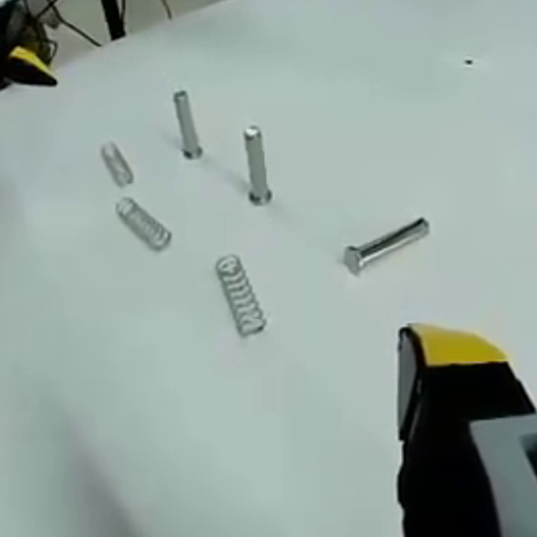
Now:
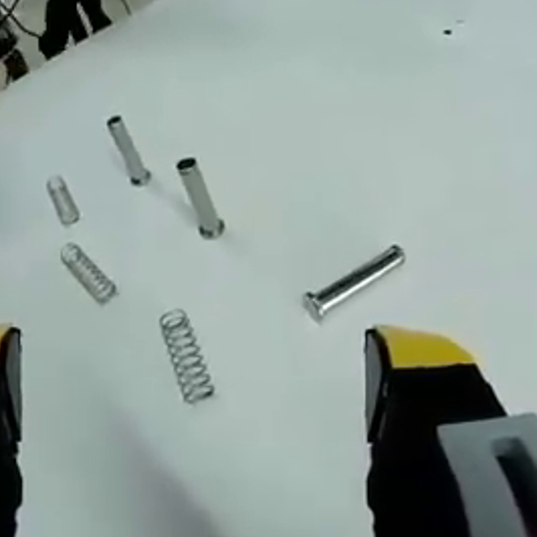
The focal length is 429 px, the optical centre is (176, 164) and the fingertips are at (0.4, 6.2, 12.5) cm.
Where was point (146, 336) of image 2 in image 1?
[200, 279]
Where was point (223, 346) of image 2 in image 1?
[271, 290]
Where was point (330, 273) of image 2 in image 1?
[365, 237]
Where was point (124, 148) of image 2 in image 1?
[184, 121]
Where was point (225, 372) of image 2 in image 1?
[273, 312]
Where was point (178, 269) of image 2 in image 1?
[228, 228]
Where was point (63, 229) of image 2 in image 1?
[117, 189]
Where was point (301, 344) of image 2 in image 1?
[341, 292]
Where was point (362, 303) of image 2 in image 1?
[393, 262]
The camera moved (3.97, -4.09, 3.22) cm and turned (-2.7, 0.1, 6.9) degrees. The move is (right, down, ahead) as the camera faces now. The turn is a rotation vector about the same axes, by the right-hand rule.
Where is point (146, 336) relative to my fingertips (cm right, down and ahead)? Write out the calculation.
Match in image 1: (200, 279)
Lens distortion: too large to triangulate
Depth by eye ≈ 23.1 cm
Right of the camera ≈ -1.7 cm
Down from the camera ≈ 9.8 cm
Offset = (right, down, depth) - fingertips = (-1.7, 9.8, 23.1) - (0.4, 6.2, 12.5) = (-2.1, 3.6, 10.6) cm
Between the fingers? no
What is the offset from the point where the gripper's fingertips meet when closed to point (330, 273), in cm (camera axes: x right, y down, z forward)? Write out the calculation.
Match in image 1: (365, 237)
Lens distortion: significant, but it mostly cancels in the depth
Corrected for the turn = (365, 237) rotated by (2.7, -0.1, -6.9) degrees = (369, 193)
Shift in y = 193 - 273 = -80 px
Pixels from centre = 193 - 164 = 29 px
Depth = (focal length · move down - pixels from centre · move ahead) / shift = (429 · (-4.09) - 29 · 3.22) / (-80) = (-1754.61 - 93.38) / (-80) = -1847.99 / (-80) = 23.1 cm
Right of the camera ≈ 8.8 cm
Down from the camera ≈ 6.3 cm
Offset = (right, down, depth) - fingertips = (8.8, 6.3, 23.1) - (0.4, 6.2, 12.5) = (8.4, 0.1, 10.6) cm
Between the fingers? no
